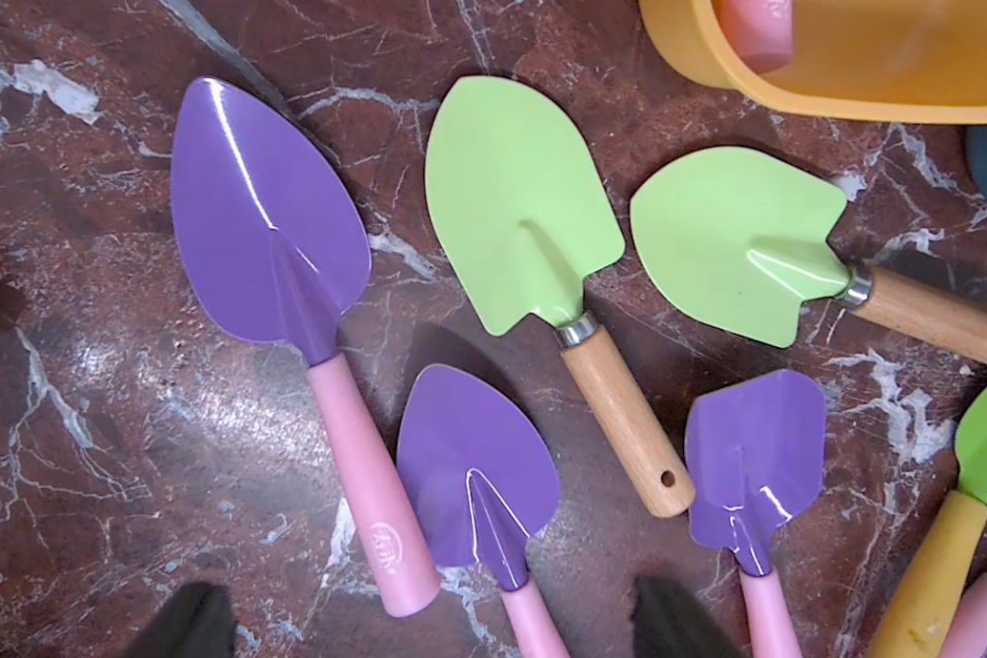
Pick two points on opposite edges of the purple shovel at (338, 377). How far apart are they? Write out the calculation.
Physical span: about 20.7 cm
Edge pixels: (191, 83), (438, 577)
Span in pixels = sqrt((438 - 191)^2 + (577 - 83)^2) = 552 px
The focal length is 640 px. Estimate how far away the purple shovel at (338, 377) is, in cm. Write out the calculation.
Distance from the camera = focal length * physical span / span in pixels = 640 * 20.7 / 552 = 24.0 cm
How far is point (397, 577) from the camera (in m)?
0.258
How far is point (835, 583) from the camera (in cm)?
33.7
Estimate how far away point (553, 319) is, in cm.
27.7
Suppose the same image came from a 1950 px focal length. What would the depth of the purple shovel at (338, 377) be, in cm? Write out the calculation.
Distance from the camera = focal length * physical span / span in pixels = 1950 * 20.7 / 552 = 73.1 cm
